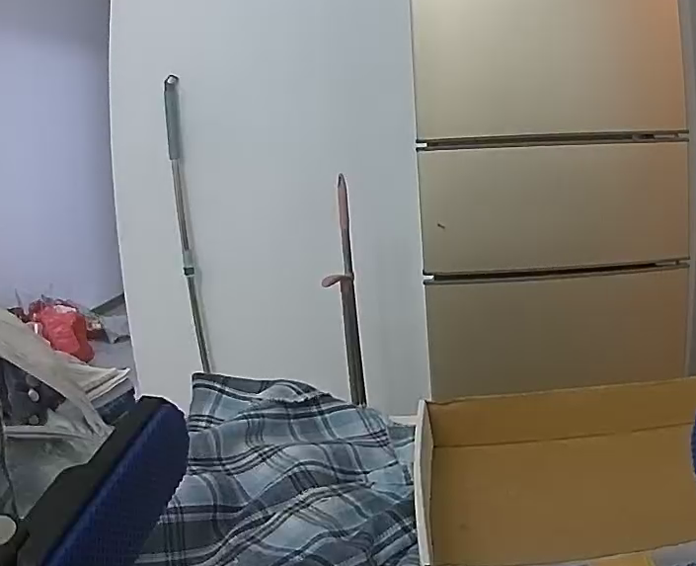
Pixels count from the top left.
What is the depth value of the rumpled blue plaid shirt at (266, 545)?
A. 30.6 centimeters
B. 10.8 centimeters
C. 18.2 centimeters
A
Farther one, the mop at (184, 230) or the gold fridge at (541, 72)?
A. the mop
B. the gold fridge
A
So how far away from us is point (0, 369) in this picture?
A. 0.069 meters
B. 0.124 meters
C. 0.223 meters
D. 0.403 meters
D
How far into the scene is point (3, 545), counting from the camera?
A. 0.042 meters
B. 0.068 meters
B
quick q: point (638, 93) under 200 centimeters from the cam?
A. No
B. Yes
B
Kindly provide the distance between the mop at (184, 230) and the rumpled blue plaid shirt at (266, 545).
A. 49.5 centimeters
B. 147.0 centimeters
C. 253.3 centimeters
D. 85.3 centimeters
B
